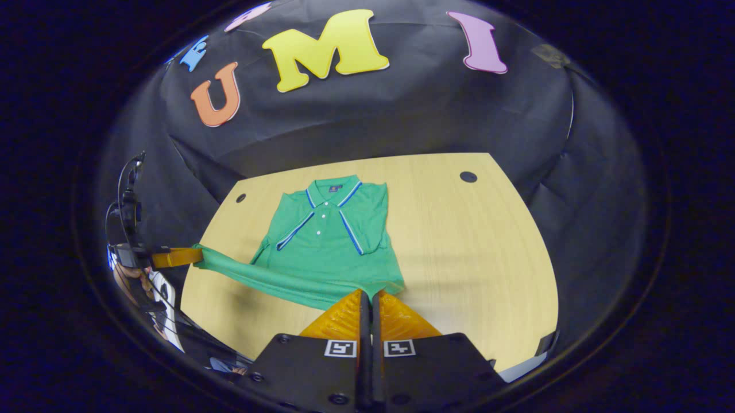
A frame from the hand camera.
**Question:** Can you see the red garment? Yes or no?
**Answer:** no

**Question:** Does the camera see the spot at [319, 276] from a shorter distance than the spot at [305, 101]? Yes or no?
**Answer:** yes

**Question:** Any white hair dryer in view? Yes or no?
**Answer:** no

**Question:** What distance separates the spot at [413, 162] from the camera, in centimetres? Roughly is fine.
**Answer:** 59 centimetres

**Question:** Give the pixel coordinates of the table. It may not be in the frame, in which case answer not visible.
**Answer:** [476, 258]

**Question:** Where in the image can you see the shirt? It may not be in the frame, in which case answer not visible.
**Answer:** [330, 235]

